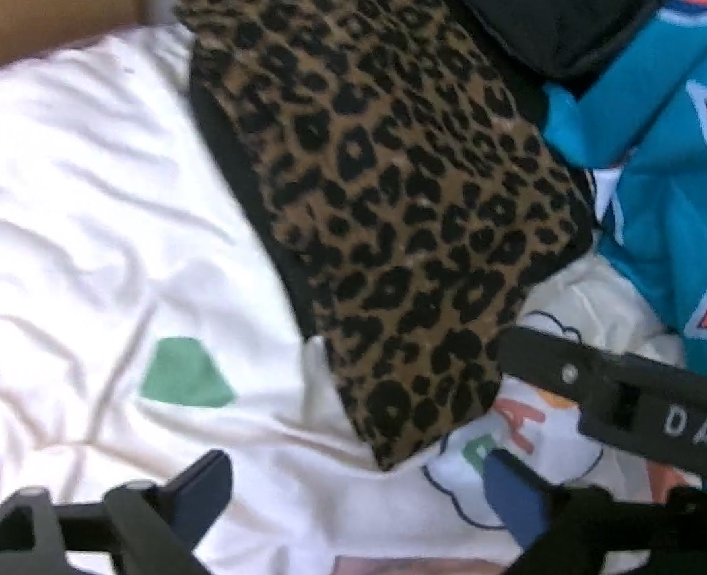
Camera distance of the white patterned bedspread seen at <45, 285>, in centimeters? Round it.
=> That's 24 centimeters.
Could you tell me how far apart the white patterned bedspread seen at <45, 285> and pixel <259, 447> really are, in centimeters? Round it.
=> My estimate is 15 centimeters.
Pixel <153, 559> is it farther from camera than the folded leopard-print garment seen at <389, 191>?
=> No.
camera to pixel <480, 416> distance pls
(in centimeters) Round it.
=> Looks like 28 centimeters.
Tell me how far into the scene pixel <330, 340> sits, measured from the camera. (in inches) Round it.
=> The depth is 10 inches.
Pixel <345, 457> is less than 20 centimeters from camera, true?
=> No.
